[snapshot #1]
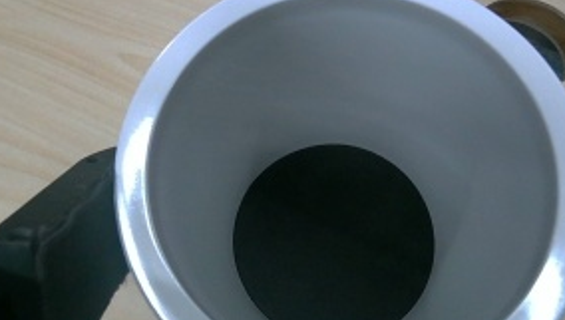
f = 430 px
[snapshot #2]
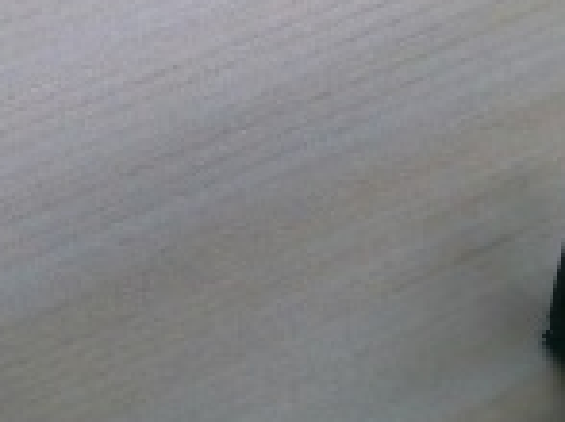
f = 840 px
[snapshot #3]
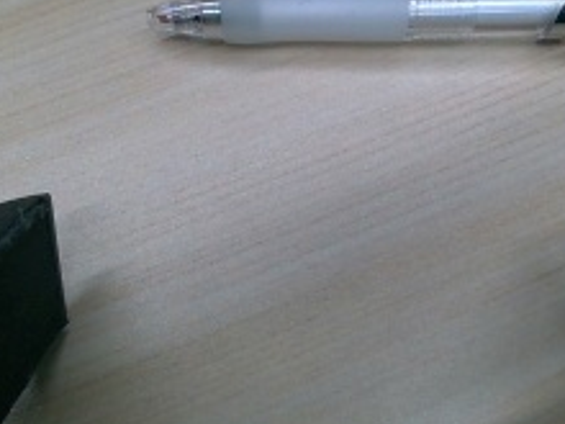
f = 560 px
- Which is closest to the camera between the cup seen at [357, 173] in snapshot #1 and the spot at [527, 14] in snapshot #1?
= cup seen at [357, 173] in snapshot #1
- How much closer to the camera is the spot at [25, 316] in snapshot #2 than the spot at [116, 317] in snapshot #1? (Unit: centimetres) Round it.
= 7
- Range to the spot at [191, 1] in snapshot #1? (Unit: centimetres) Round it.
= 21
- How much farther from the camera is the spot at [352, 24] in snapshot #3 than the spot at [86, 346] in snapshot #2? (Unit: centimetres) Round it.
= 2
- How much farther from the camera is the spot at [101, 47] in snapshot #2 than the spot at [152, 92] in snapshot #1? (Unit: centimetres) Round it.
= 3
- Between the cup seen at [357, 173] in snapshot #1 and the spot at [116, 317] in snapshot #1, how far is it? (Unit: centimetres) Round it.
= 10
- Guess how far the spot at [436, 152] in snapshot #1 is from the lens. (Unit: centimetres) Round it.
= 10
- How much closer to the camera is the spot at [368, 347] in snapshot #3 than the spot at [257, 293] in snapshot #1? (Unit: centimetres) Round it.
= 2
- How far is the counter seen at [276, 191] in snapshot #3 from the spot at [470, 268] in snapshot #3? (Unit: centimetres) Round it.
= 4
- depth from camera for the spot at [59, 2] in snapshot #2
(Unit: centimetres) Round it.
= 11
